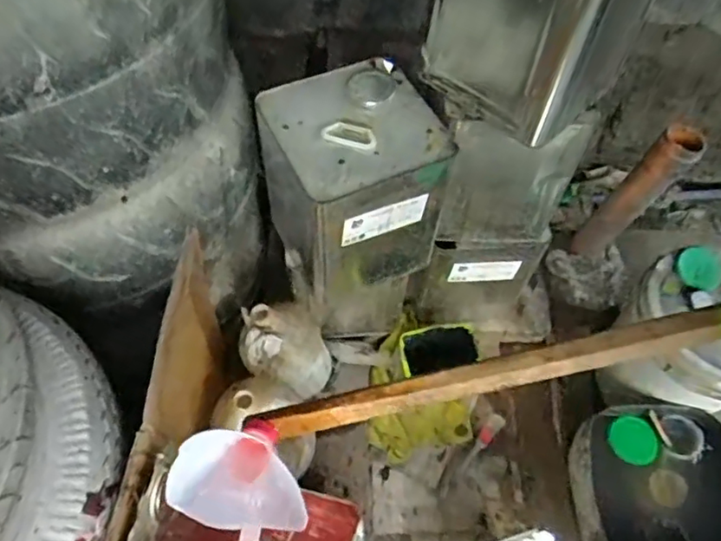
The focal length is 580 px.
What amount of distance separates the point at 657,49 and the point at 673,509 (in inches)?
47.07

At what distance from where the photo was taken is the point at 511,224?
1.10 m

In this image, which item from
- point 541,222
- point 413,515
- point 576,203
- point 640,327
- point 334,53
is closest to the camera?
point 640,327

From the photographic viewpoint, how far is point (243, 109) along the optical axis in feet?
3.48

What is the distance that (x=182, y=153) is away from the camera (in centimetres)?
90.5

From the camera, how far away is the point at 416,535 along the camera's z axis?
120.3 centimetres

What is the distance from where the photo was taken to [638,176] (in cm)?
135.1

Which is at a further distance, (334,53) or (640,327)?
(334,53)

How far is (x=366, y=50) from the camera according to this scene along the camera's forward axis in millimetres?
1517

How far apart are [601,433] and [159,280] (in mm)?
918

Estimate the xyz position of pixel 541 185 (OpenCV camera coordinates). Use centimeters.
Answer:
(31.7, -15.0, 102.7)

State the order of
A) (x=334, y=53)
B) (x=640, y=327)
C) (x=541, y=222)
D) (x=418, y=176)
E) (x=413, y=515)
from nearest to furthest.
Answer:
(x=640, y=327)
(x=418, y=176)
(x=541, y=222)
(x=413, y=515)
(x=334, y=53)

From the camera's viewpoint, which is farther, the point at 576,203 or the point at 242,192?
the point at 576,203

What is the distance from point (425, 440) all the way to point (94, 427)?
2.510 ft

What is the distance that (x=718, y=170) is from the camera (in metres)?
1.86

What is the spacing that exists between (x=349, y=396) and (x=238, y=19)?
51.13 inches

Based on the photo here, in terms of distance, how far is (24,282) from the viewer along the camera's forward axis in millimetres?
890

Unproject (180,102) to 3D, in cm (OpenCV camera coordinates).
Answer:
(-26.2, -24.4, 85.2)

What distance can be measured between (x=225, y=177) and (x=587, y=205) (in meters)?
1.20

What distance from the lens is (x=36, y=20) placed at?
630 millimetres

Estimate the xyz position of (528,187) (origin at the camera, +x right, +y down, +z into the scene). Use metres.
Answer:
(0.296, -0.146, 1.031)

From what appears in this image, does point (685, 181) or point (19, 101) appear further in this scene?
point (685, 181)

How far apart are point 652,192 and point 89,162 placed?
3.985 ft
